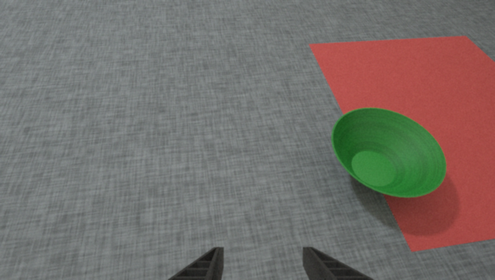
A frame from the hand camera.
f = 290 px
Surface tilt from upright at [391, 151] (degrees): 41°
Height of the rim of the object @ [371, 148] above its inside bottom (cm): 3.4 cm
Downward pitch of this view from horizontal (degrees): 51°
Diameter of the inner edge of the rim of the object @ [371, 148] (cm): 9.8 cm
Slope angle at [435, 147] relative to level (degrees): 55°
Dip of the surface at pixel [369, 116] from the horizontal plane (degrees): 53°
